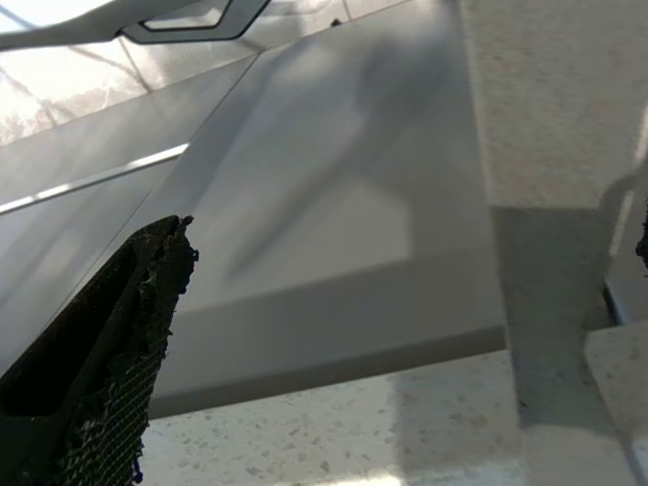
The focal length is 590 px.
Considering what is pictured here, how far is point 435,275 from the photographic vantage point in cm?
27.5

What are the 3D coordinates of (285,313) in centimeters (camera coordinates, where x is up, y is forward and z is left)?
(-3.5, 29.3, 1.9)

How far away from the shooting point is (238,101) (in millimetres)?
686

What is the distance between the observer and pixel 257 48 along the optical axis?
0.898m

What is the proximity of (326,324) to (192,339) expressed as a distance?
75mm

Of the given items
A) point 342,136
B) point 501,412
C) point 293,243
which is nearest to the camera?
point 501,412

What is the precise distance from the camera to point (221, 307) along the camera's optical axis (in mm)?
318

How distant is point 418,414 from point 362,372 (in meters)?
0.069

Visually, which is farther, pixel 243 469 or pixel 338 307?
pixel 338 307

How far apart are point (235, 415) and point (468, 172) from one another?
0.695 ft

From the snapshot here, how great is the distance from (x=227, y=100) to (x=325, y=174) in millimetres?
340

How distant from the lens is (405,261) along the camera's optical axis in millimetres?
292

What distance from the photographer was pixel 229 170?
19.55 inches

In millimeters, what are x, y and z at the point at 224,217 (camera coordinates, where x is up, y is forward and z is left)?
(18, 418, 69)

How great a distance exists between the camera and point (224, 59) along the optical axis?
93.2 centimetres

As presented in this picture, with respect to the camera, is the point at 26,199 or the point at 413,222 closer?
the point at 413,222

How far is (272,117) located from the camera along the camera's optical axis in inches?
22.89

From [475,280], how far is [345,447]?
0.116 meters

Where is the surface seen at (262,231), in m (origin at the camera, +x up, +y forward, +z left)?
(0.007, 0.380, 0.039)

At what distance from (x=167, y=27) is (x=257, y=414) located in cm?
67.8

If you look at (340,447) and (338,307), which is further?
(338,307)

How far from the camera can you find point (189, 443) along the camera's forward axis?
19.7 cm

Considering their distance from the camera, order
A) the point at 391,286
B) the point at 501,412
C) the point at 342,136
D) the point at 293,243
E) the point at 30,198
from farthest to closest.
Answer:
1. the point at 30,198
2. the point at 342,136
3. the point at 293,243
4. the point at 391,286
5. the point at 501,412
